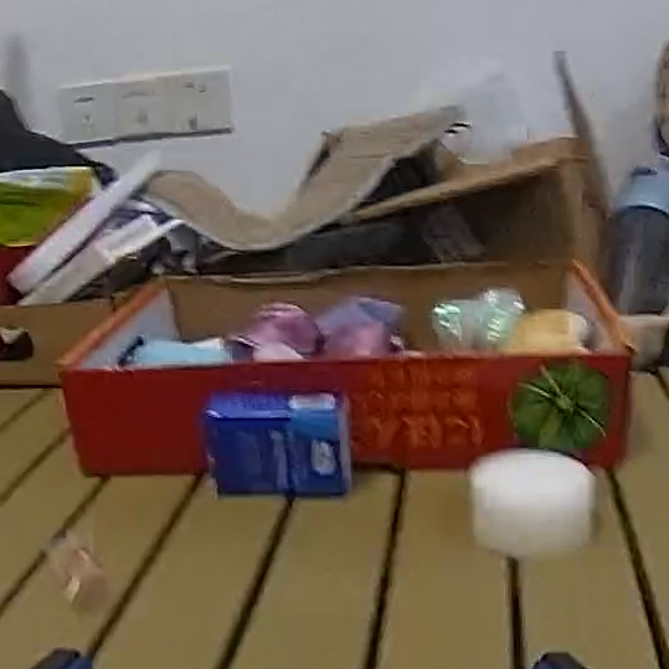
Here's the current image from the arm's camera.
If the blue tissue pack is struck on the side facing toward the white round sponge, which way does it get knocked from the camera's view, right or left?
left

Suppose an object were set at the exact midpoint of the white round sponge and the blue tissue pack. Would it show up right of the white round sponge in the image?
no

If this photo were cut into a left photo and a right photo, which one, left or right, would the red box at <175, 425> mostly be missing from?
right

